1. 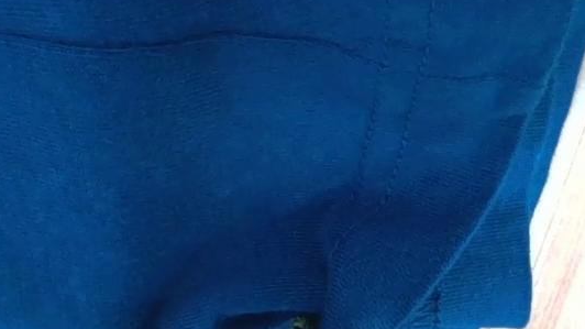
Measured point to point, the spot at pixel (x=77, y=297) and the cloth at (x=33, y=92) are 41 millimeters apart.
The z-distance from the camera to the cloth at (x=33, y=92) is 128 millimeters.
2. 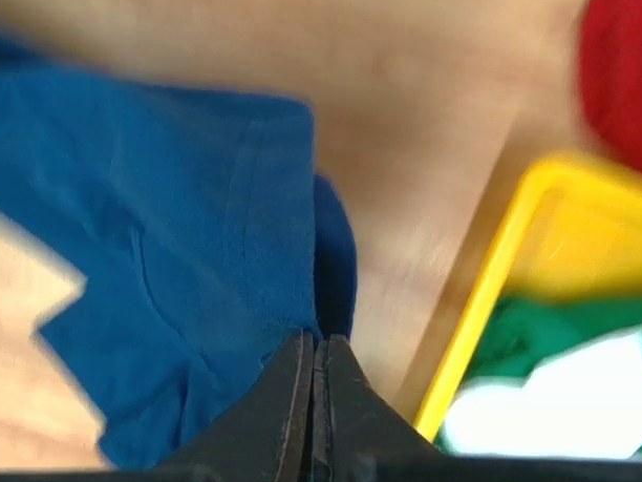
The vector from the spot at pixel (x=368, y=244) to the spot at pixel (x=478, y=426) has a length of 124 millimeters.
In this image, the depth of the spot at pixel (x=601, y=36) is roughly 374 millimeters.
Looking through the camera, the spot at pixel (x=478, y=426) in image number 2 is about 379 millimeters away.
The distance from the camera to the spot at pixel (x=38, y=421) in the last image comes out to 456 millimeters.
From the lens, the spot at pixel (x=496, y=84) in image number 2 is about 393 millimeters away.
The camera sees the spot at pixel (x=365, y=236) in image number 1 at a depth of 139 millimeters.
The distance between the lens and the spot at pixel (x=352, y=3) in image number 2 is 391 millimeters.
